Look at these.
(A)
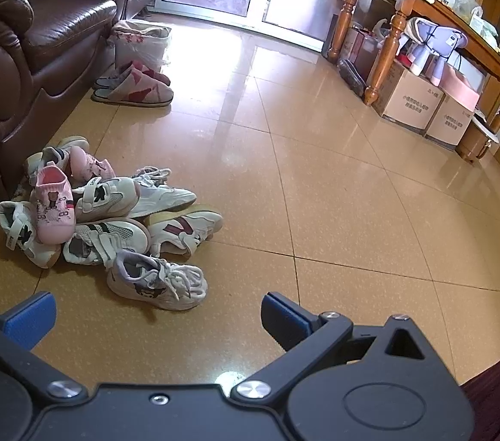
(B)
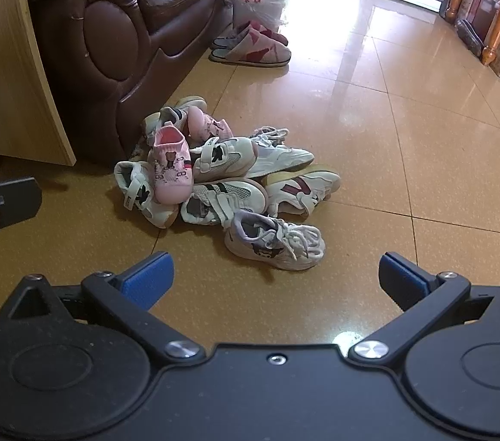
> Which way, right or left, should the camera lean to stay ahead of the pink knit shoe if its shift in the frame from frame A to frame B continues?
Right.
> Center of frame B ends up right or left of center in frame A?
Left.
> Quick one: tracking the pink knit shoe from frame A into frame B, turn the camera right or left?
Right.
